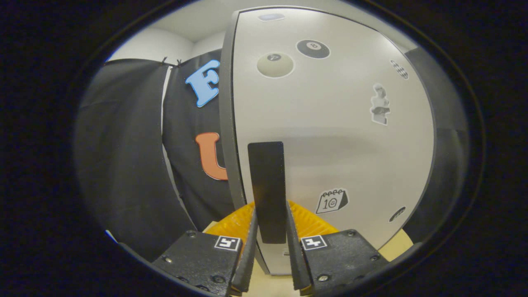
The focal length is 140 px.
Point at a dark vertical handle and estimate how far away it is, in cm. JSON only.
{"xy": [265, 152], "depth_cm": 10.8}
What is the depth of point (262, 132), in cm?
13.6
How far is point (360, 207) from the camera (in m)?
0.144
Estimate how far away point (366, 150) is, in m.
0.129
